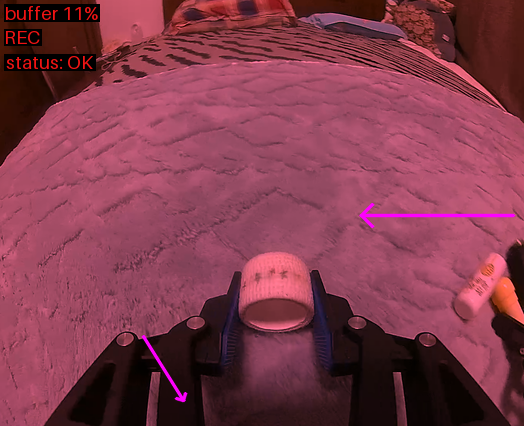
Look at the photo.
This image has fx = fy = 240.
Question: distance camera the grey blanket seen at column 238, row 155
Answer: 19.7 cm

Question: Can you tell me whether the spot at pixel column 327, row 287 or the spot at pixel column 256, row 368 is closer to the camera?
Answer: The spot at pixel column 256, row 368

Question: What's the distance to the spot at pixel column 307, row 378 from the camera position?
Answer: 9.1 cm

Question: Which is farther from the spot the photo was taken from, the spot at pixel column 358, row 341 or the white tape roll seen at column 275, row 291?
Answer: The white tape roll seen at column 275, row 291

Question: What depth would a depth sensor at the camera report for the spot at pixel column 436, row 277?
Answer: 11.9 cm

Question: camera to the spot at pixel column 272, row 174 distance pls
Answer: 18.2 cm

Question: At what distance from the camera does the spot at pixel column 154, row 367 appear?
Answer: 6.2 cm

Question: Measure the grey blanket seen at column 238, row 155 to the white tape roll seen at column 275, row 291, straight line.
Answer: 13.6 cm

